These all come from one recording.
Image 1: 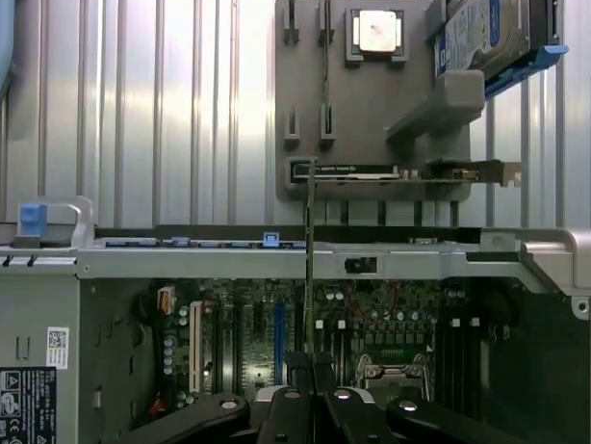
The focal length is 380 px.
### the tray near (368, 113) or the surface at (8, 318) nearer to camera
surface at (8, 318)

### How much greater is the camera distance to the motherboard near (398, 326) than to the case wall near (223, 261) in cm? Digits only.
15.7

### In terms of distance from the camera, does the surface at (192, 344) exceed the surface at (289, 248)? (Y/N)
Y

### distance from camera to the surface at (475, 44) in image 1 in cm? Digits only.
32.1

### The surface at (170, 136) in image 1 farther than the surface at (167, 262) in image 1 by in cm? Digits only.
16.8

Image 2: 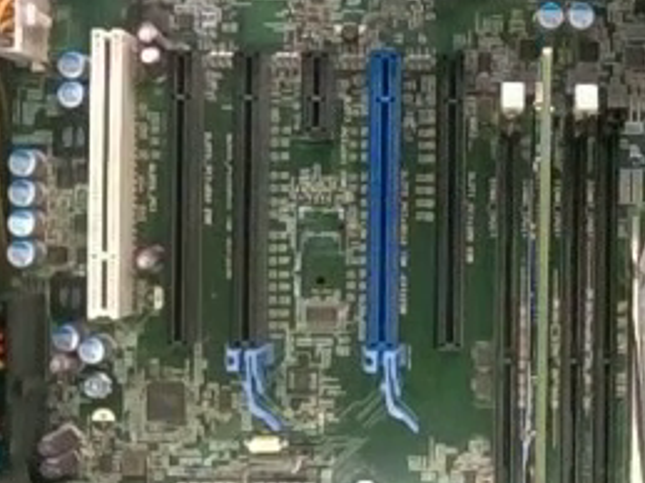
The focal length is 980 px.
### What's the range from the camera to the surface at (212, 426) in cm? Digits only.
31.4

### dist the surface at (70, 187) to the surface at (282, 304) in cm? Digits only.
7.4

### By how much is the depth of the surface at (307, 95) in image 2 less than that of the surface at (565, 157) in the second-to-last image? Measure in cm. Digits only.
11.8

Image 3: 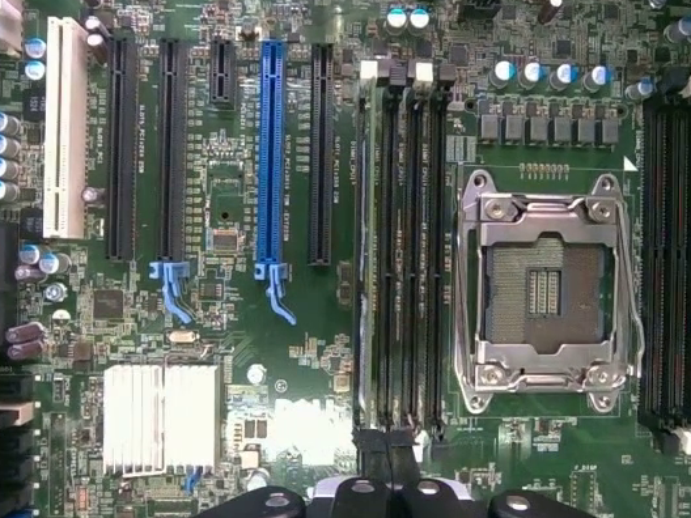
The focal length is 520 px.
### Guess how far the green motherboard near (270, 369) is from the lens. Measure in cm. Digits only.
22.0

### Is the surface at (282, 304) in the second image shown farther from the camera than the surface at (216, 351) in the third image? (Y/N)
Y

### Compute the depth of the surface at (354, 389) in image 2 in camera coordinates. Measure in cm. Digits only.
30.7

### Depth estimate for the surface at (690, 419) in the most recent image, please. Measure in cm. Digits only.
21.3

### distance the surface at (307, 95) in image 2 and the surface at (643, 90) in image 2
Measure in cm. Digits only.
10.4

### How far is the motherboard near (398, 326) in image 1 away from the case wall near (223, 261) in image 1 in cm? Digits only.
23.0

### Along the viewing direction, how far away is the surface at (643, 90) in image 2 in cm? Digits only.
29.3

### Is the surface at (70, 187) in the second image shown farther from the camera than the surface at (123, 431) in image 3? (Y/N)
Y

